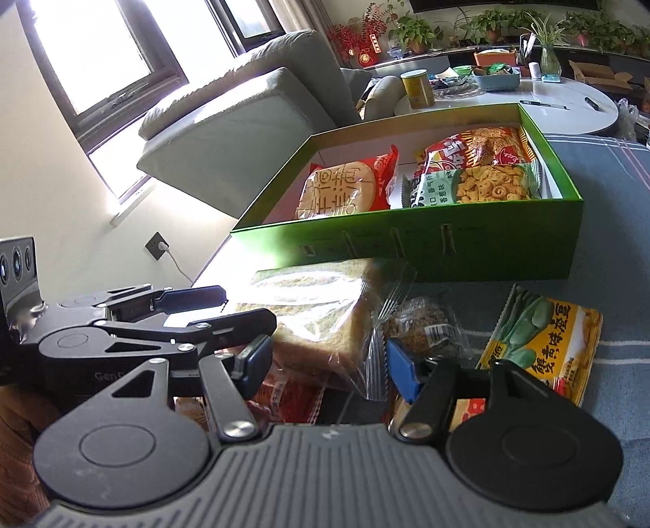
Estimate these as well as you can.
Operator: Could you check which is nearer to the camera, the yellow pea snack bag at pixel (544,345) or the red round-cracker bag at pixel (345,191)?
Robot: the yellow pea snack bag
Operator: Distance from camera: which is greater, the green box at pixel (447,248) or the small brown snack pack at pixel (427,329)?
Robot: the green box
Operator: Which is nearer in depth, point (417,308) or the green snack bag at pixel (475,187)?
Robot: point (417,308)
Operator: distance from the red round-cracker bag at pixel (345,191) to point (271,249)? Report lengths in millimetres.
Robot: 81 mm
Operator: Which is the more faraway one, point (422,210) or point (264,265)?
Robot: point (264,265)
Operator: Depth-wise, how much farther is point (539,109) than point (369,202)? Report lengths in millimetres.
Robot: 327 mm
Operator: Depth ordering question: point (204,189) in front of point (271,249) relative to the camera?
Robot: no
Operator: Next, the distance between the yellow pea snack bag at pixel (544,345) and the green snack bag at pixel (475,187). Report lengths in millimetres.
Robot: 131 mm
